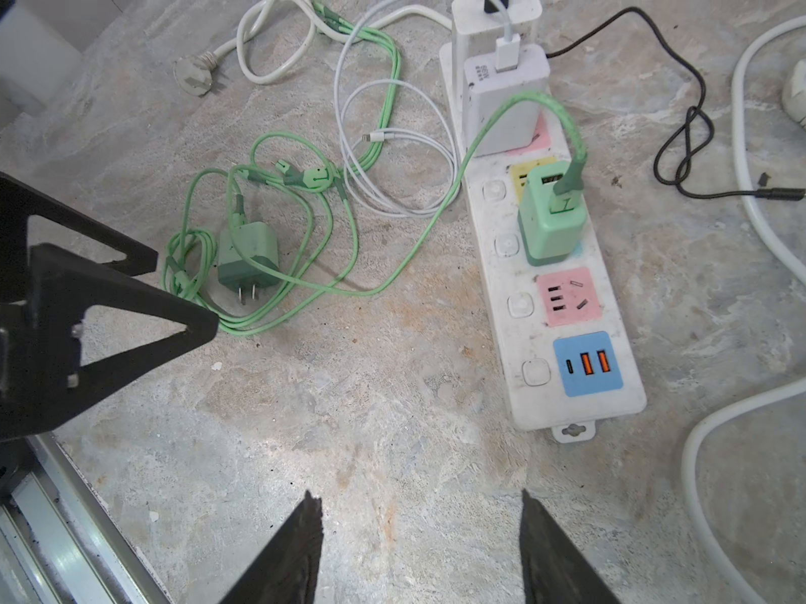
Relative to the end effector, the plugged charger @ column 551, row 224 falls on the right.
Relative to the end effector, the white strip @ column 493, row 277 falls on the right.
Relative to the end effector, the pink socket @ column 570, row 298 falls on the right.
Only counting the approach direction, the pink socket @ column 570, row 298 is forward of the fingertip plane by 14.2 cm.
Along where the gripper points, the separation between its tips and the white strip @ column 493, row 277 is 15.9 cm.
Measured along the approach axis, the fingertips are short of the plugged charger @ column 551, row 224 by 12.8 cm.
In the gripper's camera frame, the direction toward the plugged charger @ column 551, row 224 is up.
